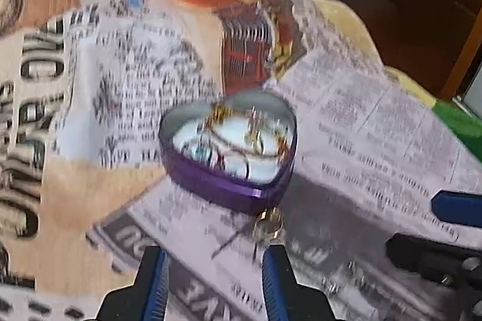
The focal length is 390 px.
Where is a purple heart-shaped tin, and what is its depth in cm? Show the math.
Position in the image: (230, 158)
Endpoints: (159, 152), (295, 152)
Apparent span = 295 - 159 = 136 px
True span ≈ 9.2 cm
Depth = focal length × true span / apparent span = 390 × 9.2 / 136 = 26.4 cm
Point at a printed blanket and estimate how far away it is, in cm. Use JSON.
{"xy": [16, 158], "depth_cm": 24.0}
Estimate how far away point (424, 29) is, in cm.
175.8
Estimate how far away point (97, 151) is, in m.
0.274
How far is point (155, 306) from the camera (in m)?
0.094
